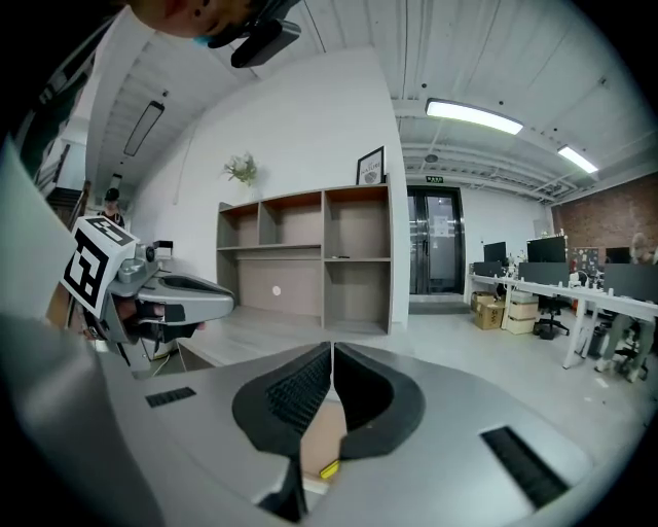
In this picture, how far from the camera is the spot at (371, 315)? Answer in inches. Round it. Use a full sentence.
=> From the lens, the spot at (371, 315) is about 27 inches away.
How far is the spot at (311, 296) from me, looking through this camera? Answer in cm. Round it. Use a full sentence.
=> From the viewpoint of this photo, the spot at (311, 296) is 77 centimeters away.
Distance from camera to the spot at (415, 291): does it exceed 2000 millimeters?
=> yes
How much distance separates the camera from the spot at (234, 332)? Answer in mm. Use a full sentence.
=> In camera coordinates, the spot at (234, 332) has a depth of 523 millimeters.
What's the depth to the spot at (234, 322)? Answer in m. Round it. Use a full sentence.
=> The range from the camera to the spot at (234, 322) is 0.62 meters.
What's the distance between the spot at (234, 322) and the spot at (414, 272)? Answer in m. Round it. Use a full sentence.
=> Measured in 3D, the distance from the spot at (234, 322) to the spot at (414, 272) is 3.40 meters.
